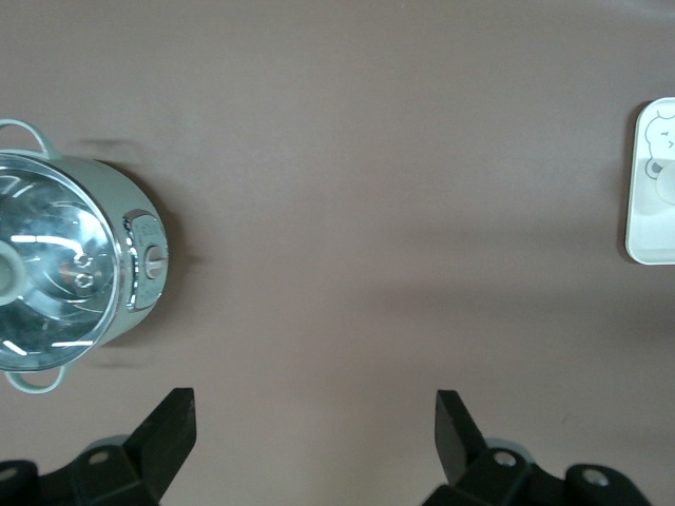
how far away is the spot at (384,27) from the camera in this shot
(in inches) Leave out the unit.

21

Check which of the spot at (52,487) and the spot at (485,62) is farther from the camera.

spot at (485,62)

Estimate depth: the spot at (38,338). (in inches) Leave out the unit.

19

